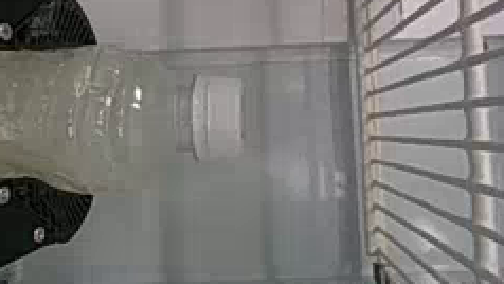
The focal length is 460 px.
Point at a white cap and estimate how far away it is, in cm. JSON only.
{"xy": [217, 132], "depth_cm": 16.2}
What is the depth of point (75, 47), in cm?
16.1
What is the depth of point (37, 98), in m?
0.144
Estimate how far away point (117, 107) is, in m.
0.150
